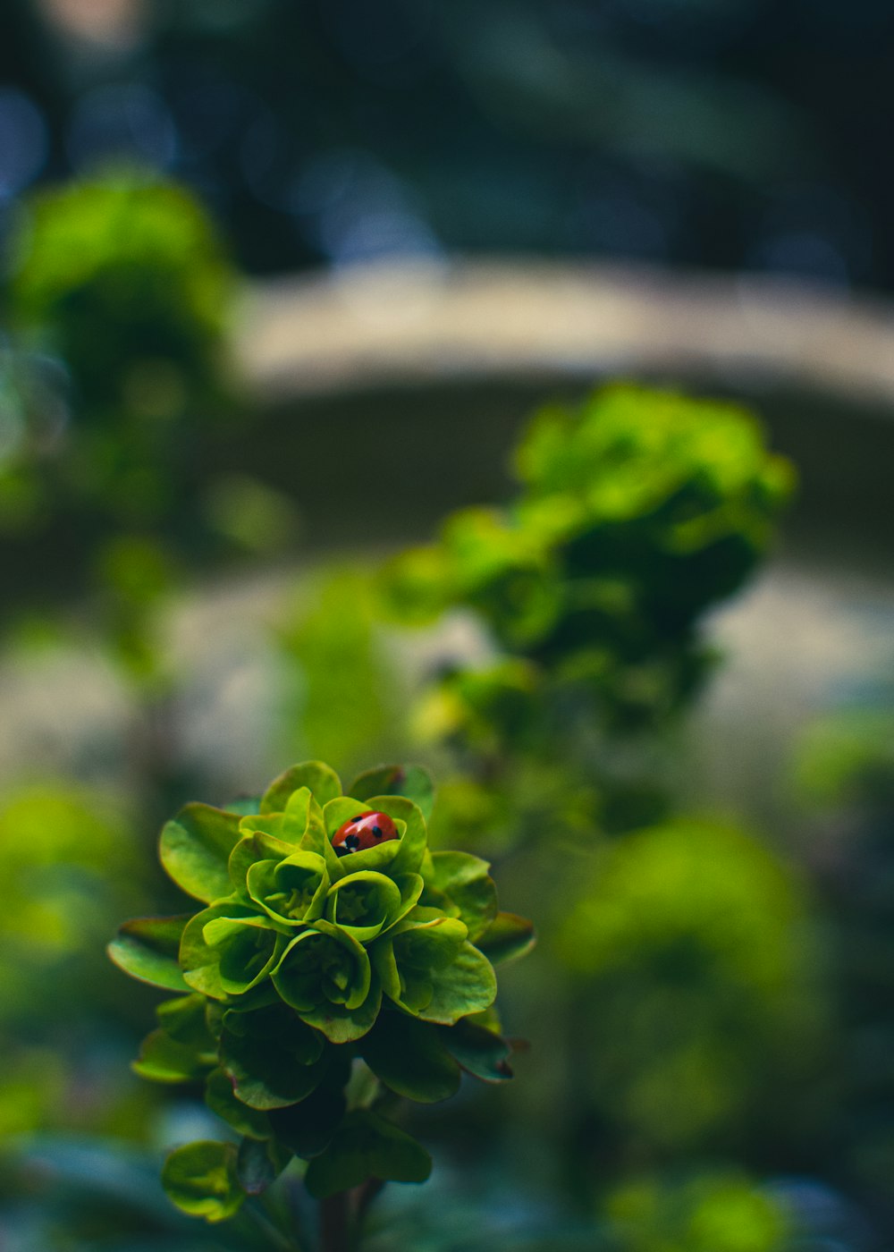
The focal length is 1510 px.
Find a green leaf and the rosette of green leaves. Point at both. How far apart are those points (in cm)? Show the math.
Green leaf: at (366, 1155), depth ≈ 15.3 cm
Rosette of green leaves: at (317, 983), depth ≈ 14.6 cm
Difference across the image ≈ 2.0 cm
Depth difference = 15.3 − 14.6 = 0.7 cm
Distance = √(difference across the image² + depth difference²) = √(2.0² + 0.7²) = 2.1 cm
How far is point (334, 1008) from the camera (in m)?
0.145
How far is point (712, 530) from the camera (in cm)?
21.4
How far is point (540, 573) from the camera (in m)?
0.219
